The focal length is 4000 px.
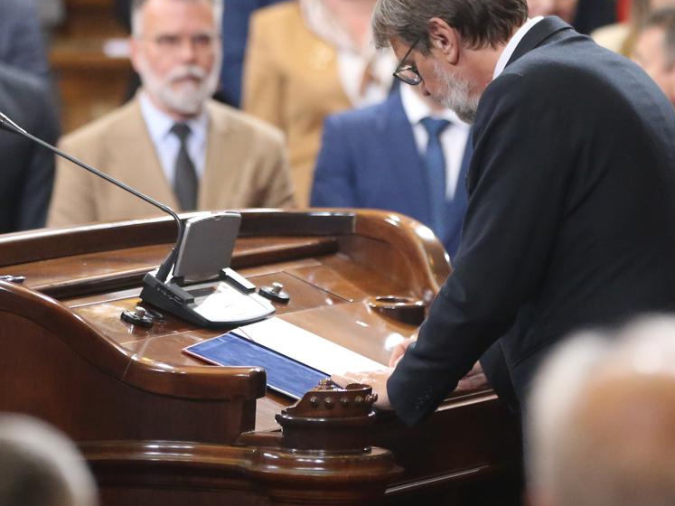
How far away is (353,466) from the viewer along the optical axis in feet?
18.2

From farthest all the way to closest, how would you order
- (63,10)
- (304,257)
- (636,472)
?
(63,10) → (304,257) → (636,472)

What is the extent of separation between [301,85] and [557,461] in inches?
307

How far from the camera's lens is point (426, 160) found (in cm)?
935

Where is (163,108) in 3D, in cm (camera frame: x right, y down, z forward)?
(-42, -34, 954)

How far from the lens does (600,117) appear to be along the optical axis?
5900 millimetres

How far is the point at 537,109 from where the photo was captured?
5.86 m

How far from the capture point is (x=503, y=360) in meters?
6.35

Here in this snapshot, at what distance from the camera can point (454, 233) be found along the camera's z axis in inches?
339

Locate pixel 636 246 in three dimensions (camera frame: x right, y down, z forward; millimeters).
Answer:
(446, -10, 5955)

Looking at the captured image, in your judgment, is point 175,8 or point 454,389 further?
point 175,8

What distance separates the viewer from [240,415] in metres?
5.68

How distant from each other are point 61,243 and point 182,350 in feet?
2.16

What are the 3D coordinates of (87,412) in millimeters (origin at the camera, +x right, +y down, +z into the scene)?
(-360, 229, 5755)

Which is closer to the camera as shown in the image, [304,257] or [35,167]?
[304,257]

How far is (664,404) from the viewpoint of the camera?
9.83 ft

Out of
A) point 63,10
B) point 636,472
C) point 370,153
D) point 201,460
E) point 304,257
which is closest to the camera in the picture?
point 636,472

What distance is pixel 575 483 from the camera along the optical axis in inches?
118

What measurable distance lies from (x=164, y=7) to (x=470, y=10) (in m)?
3.58

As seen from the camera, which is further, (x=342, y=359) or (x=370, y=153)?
(x=370, y=153)

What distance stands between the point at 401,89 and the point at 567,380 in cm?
652

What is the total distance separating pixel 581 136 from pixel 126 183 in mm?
3572

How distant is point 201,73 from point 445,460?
3438mm
